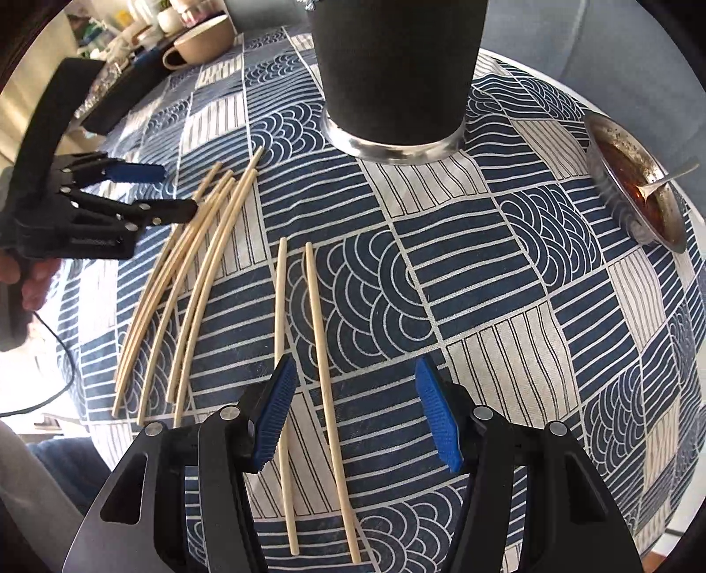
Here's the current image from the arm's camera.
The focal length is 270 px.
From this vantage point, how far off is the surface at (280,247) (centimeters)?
It's 15.5 centimeters away.

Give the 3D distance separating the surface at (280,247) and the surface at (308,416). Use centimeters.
Straight line: 9.6 centimeters.

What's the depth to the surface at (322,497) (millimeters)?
It's roughly 116 millimeters from the lens.

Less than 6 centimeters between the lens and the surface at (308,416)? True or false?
false

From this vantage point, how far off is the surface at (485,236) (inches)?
5.8 inches from the camera.

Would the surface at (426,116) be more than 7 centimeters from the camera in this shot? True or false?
true

